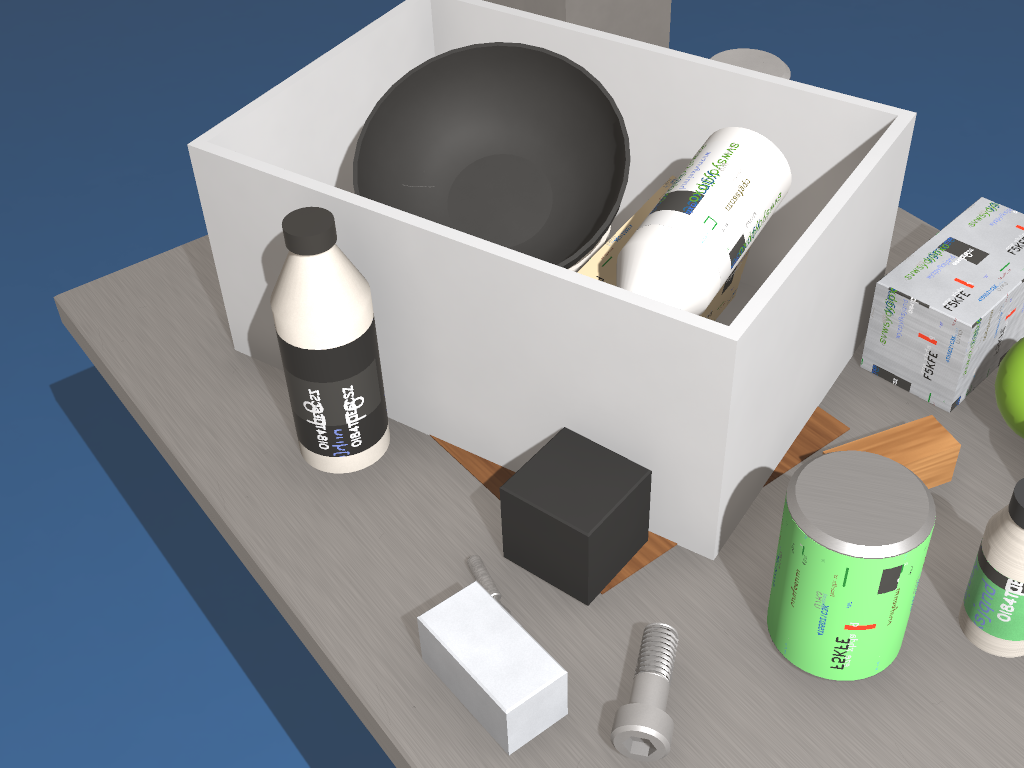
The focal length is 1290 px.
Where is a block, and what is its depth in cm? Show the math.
Pixel: (493, 666)
Edge pixels: (439, 604), (549, 726)
Size in the image = sqrt((549 - 439)^2 + (726 - 604)^2) = 164 px
Real size ≈ 8.7 cm
Distance = focal length * real size / size in the image = 1290 * 8.7 / 164 = 68.4 cm
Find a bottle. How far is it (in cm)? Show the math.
Pixel: (329, 348)
Edge pixels: (280, 349), (375, 330)
Size in the image = sqrt((375 - 280)^2 + (349 - 330)^2) = 97 px
Real size ≈ 5.8 cm
Distance = focal length * real size / size in the image = 1290 * 5.8 / 97 = 77.1 cm
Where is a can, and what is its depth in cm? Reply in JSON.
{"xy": [848, 563], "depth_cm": 63.2}
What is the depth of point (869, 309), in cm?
89.4
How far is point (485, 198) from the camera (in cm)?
89.5
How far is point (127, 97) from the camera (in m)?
2.49
